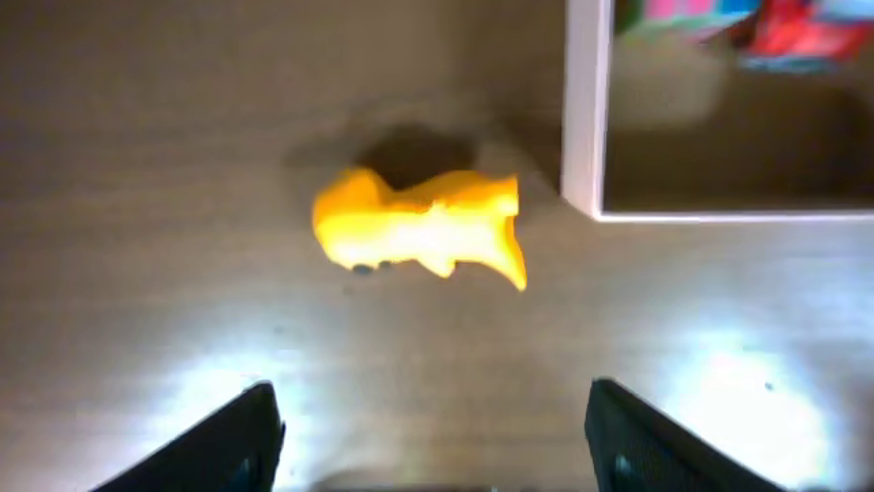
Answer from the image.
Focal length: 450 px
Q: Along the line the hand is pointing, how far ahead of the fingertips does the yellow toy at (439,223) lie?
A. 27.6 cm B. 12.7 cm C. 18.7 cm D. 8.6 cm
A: C
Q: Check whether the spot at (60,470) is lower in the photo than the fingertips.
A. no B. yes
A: B
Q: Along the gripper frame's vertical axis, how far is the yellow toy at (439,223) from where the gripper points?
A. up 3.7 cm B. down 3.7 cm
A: B
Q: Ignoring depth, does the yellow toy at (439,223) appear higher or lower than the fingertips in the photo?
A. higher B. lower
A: A
